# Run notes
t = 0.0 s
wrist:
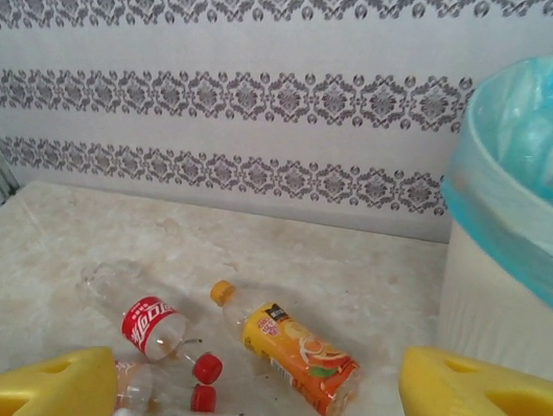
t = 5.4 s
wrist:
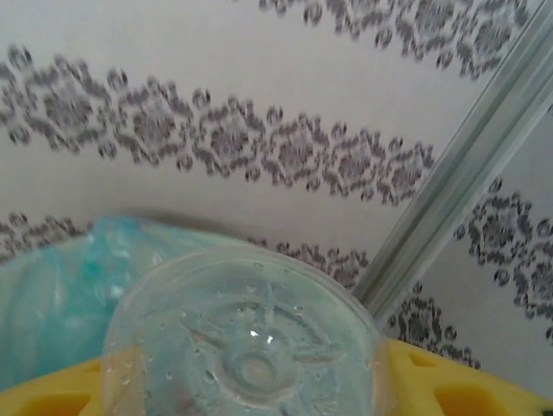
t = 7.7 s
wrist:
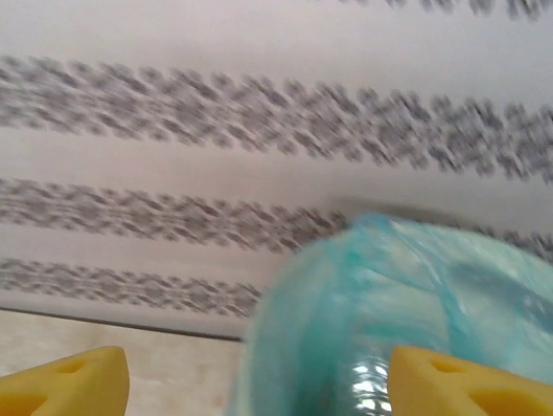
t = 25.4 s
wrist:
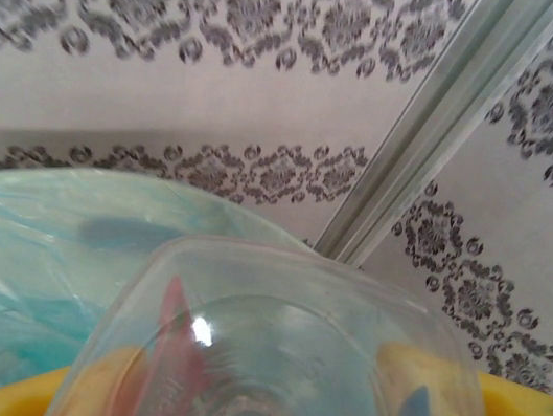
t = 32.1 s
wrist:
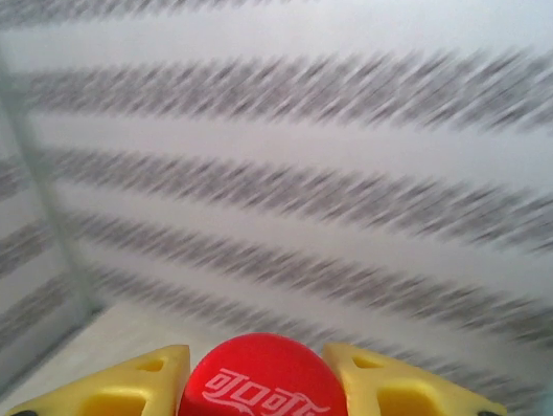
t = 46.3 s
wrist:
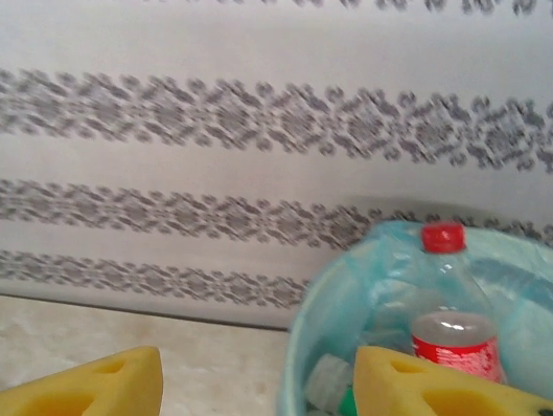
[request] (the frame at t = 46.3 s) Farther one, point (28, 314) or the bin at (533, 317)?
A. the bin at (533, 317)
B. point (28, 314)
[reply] B.
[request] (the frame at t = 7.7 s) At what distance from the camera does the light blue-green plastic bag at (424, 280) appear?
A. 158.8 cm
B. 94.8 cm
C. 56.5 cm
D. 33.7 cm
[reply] D.
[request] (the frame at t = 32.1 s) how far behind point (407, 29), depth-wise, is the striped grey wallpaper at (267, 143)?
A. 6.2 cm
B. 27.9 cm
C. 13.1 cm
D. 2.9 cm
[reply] C.
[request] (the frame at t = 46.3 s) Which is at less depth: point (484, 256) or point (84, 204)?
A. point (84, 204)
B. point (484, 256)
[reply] B.
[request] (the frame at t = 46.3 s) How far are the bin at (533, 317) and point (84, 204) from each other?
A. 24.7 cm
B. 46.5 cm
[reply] B.
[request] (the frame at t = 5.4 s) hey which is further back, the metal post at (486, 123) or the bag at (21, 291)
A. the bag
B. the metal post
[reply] B.
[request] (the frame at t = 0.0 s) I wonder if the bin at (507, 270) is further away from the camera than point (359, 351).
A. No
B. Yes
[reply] A.
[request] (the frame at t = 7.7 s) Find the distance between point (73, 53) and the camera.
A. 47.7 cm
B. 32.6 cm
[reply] B.
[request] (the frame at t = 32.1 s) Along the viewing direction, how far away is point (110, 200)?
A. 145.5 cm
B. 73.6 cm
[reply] B.
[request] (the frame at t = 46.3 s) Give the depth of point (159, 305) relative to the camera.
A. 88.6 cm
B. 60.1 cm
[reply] B.
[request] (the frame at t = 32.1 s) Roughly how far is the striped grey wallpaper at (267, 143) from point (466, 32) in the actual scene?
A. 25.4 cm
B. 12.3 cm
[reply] A.
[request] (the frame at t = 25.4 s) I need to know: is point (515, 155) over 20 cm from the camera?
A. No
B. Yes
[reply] B.
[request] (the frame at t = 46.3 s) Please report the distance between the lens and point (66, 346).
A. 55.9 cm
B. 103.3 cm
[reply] A.
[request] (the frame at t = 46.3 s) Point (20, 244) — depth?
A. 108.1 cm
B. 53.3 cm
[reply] B.
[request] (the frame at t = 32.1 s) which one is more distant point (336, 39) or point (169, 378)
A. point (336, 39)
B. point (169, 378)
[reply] A.
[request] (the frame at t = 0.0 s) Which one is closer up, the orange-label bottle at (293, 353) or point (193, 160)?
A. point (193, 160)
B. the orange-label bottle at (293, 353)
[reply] B.
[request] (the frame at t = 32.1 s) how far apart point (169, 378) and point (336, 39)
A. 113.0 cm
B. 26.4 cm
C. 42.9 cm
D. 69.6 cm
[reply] C.
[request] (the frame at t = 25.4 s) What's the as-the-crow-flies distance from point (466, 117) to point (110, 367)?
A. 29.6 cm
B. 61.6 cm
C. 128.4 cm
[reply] A.
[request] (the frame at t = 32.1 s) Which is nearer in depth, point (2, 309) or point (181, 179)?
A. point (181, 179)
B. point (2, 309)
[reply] A.
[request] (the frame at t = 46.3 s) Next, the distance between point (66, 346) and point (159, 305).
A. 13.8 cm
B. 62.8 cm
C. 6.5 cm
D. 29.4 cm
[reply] A.
